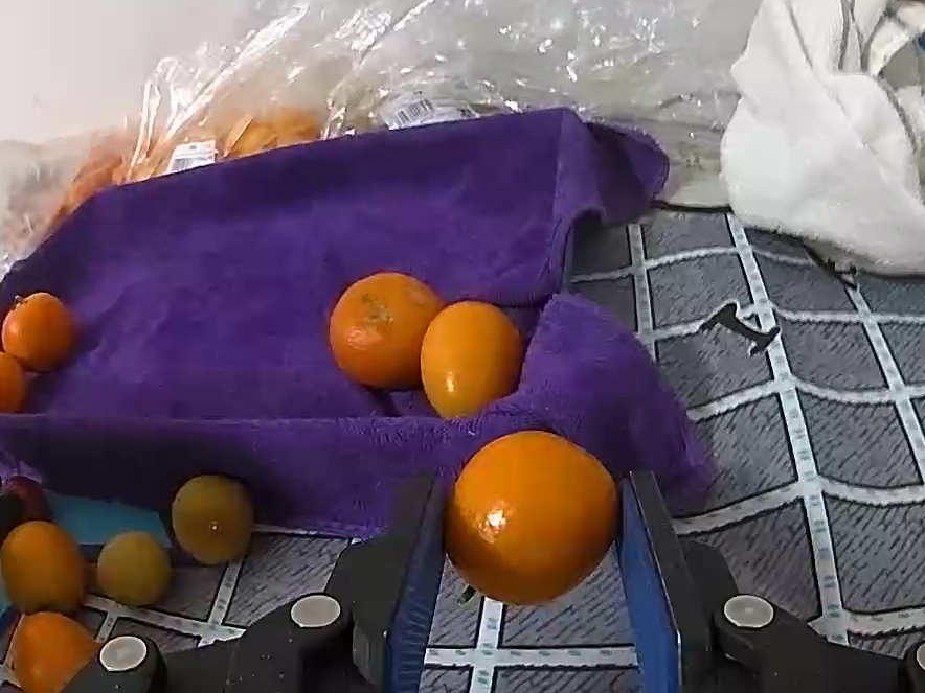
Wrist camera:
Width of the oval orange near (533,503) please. Roughly 2.9 centimetres.
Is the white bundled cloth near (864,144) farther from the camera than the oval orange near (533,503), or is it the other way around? Farther: the white bundled cloth
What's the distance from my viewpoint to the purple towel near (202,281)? Maybe 30.6 centimetres.
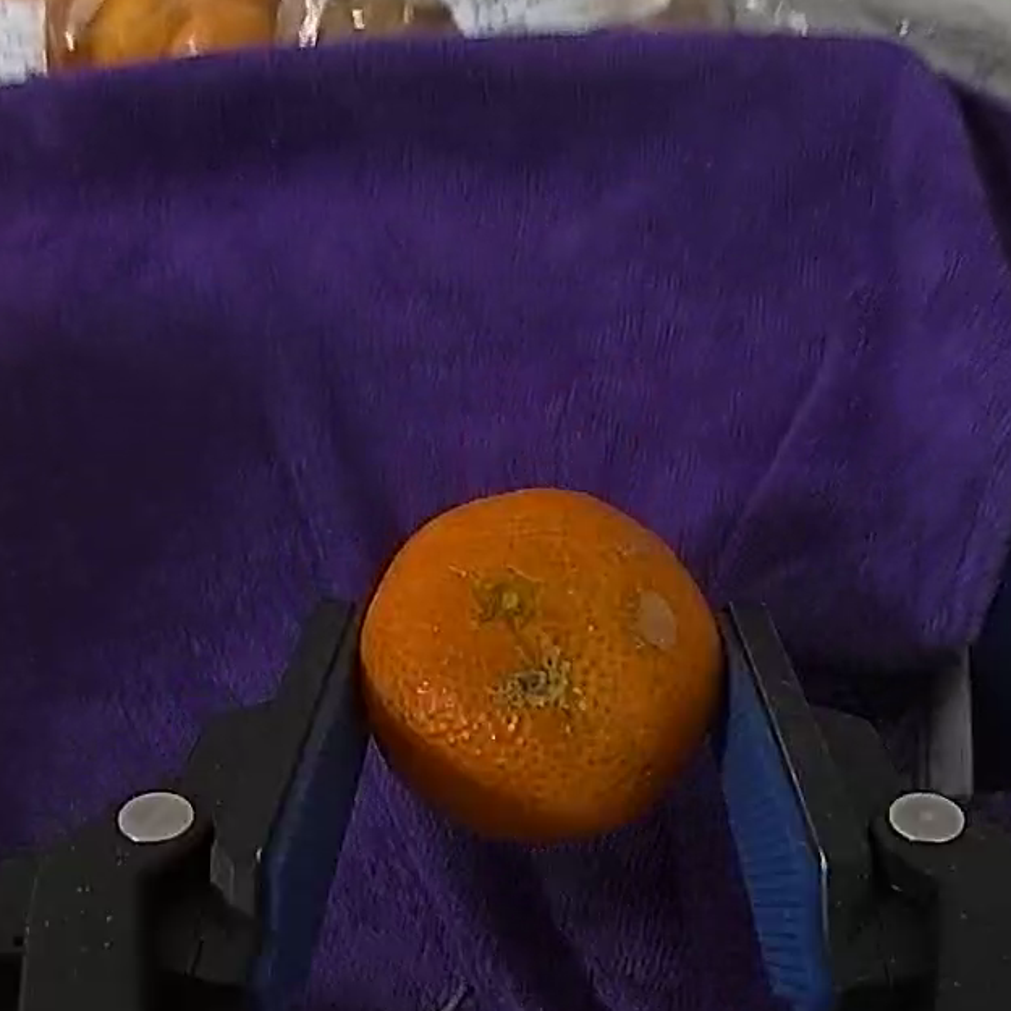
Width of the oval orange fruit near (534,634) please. Roughly 3.8 centimetres.
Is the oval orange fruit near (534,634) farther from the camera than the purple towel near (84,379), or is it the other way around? Farther: the purple towel
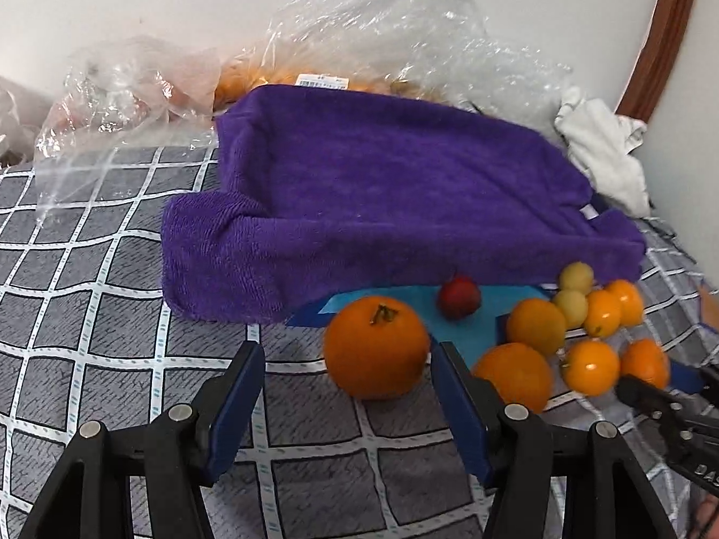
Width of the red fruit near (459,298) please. Roughly 2.4 centimetres.
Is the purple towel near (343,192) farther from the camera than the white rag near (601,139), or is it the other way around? Farther: the white rag
